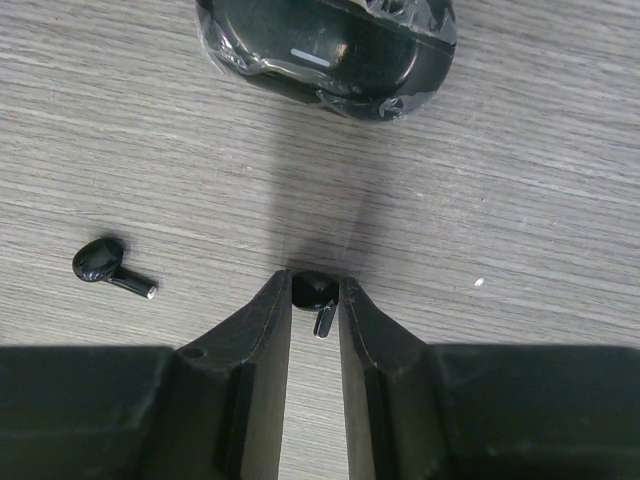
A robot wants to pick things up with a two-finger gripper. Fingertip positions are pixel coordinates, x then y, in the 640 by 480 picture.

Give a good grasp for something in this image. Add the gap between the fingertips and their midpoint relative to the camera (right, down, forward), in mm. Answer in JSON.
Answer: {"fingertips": [[68, 273], [154, 247]], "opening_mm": 42, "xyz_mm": [-84, 9, 154]}

